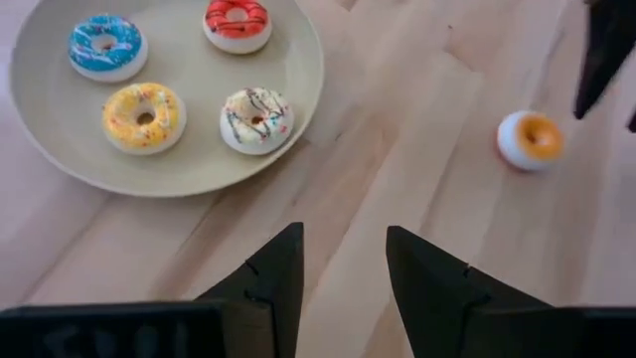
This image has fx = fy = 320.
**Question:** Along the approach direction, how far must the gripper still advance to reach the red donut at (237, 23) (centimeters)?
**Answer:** Approximately 17.4 centimeters

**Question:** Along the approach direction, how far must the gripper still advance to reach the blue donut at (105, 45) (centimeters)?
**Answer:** Approximately 14.7 centimeters

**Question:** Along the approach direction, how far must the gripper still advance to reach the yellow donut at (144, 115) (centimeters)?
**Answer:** Approximately 12.9 centimeters

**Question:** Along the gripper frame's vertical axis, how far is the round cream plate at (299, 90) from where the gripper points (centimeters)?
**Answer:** Up 3.7 centimeters

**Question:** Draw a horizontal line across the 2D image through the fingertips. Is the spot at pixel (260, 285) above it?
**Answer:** No

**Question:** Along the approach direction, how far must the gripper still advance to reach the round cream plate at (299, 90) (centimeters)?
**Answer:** Approximately 16.3 centimeters

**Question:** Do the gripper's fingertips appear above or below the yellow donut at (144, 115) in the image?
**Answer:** Below

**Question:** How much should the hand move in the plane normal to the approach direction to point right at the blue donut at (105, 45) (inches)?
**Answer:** Left 6.4 inches; up 2.7 inches

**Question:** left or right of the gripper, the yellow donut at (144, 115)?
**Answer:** Left

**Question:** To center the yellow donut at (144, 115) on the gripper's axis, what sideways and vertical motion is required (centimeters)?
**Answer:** Left 13.4 centimeters; up 2.3 centimeters

